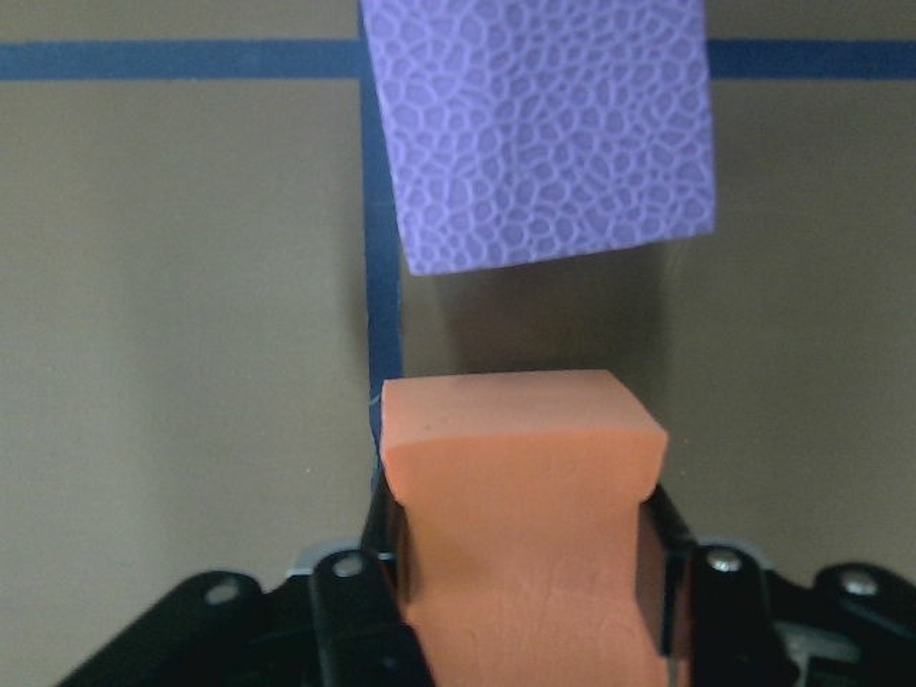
Sideways, where's the blue tape grid at <62, 60> compared to the fingertips? Say it as you would aloud.
Left by five inches

Where does the purple block at <548, 122> sit relative to the end effector, in its frame, along all three axes? Say it as you would aloud.
Right by zero inches, up by three inches and back by one inch

Would you say the orange block at <523, 473> is less than 0.4 inches from the gripper's fingertips?
No

how about the blue tape grid at <62, 60>, up or down from the gripper axis in the gripper cam?
Up

Moving forward 2 inches along where it's aimed, does the hand stay short of the blue tape grid at <62, 60>?
No

